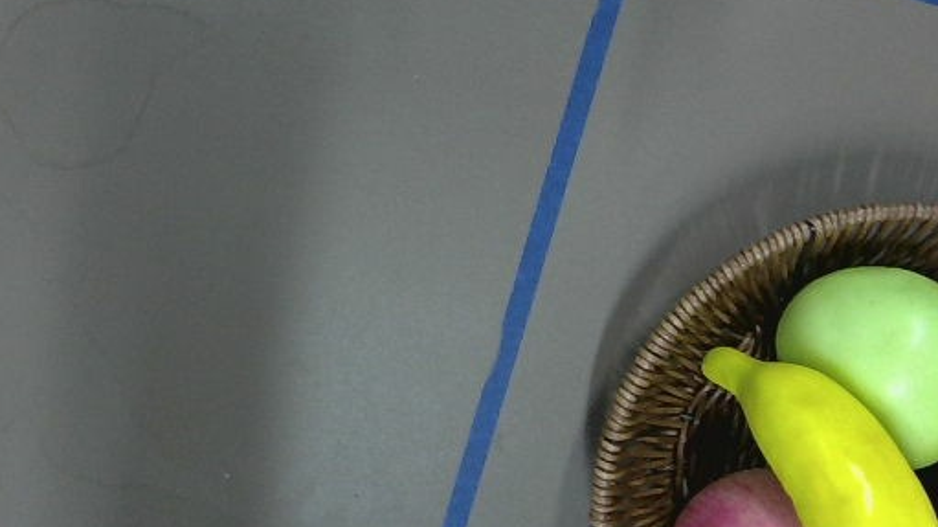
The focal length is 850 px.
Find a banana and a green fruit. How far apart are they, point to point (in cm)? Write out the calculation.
Banana: pixel (863, 504), depth ≈ 27.2 cm
Green fruit: pixel (907, 344), depth ≈ 29.4 cm
Offset in the image plane ≈ 5.4 cm
Depth offset = 29.4 − 27.2 = 2.2 cm
Straight-line distance = √(offset in the image plane² + depth offset²) = √(5.4² + 2.2²) = 5.8 cm
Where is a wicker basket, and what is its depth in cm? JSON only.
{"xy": [674, 436], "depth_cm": 33.8}
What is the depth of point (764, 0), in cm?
35.2
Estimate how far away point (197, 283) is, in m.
0.346
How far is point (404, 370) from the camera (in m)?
0.357
